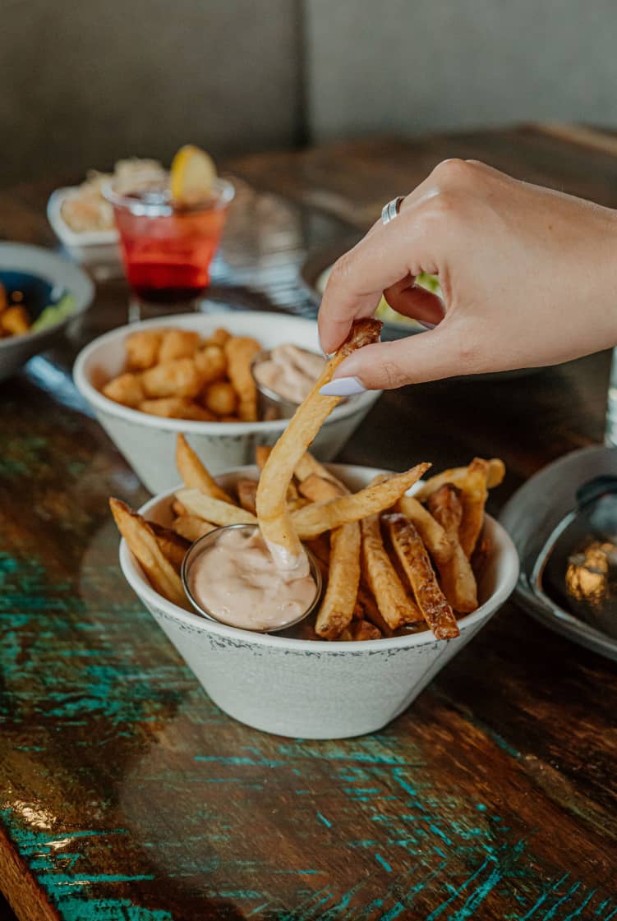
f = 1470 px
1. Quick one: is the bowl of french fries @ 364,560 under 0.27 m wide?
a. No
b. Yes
b.
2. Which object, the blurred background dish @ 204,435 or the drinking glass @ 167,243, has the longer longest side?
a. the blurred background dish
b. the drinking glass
a.
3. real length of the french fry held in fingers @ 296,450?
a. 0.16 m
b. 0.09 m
b.
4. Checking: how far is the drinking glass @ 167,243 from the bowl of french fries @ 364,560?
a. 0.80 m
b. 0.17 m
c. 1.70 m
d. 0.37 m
d.
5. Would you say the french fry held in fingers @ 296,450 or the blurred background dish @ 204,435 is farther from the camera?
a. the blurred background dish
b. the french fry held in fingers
a.
